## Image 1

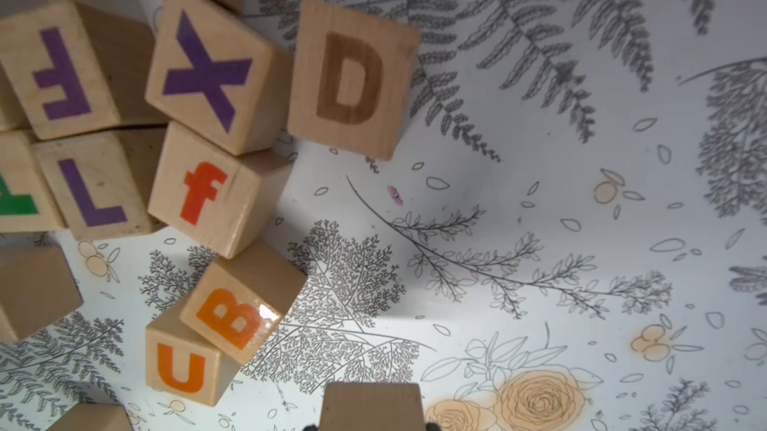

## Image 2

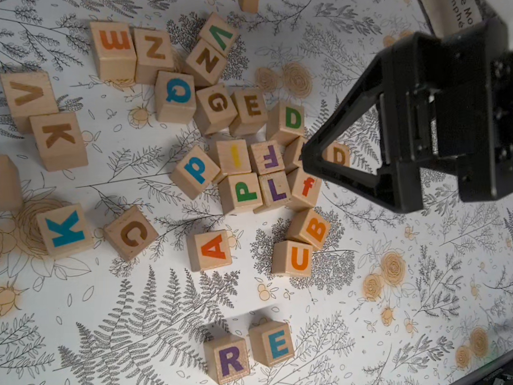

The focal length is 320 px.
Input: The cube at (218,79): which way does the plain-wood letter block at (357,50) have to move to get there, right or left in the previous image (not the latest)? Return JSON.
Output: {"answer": "left"}
